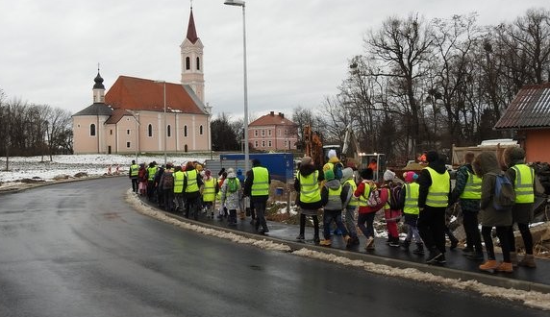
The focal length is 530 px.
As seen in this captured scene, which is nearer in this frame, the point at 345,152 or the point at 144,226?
the point at 144,226

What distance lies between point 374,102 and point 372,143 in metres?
3.99

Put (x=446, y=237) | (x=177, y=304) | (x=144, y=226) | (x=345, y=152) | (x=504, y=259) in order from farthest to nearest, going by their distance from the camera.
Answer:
(x=345, y=152), (x=144, y=226), (x=446, y=237), (x=504, y=259), (x=177, y=304)

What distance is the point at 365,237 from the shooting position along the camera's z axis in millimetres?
11450

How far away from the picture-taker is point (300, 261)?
9818 millimetres

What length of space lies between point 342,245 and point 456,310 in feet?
14.6

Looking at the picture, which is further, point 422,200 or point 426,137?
point 426,137

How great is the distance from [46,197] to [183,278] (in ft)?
70.2

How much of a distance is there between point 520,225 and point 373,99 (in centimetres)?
4197

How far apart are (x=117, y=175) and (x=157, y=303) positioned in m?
49.3

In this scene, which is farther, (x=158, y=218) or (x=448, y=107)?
(x=448, y=107)

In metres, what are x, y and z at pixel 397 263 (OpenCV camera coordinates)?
(2.04, 1.75, 8.89)

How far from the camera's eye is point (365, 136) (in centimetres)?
5137

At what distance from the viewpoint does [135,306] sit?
6615mm

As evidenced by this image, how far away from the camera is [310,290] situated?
751 cm

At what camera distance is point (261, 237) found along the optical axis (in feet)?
40.5

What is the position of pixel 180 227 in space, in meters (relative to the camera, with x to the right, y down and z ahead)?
(-2.72, 1.98, 15.40)

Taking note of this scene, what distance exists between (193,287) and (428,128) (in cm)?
4184

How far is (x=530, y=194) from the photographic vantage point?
25.5 ft

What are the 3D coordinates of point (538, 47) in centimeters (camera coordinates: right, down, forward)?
(2217, -933, 4456)

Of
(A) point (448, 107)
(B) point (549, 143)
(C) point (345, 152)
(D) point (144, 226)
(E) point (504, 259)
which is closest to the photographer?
(E) point (504, 259)

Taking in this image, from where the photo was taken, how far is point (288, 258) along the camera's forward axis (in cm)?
1012

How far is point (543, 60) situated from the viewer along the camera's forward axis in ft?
144
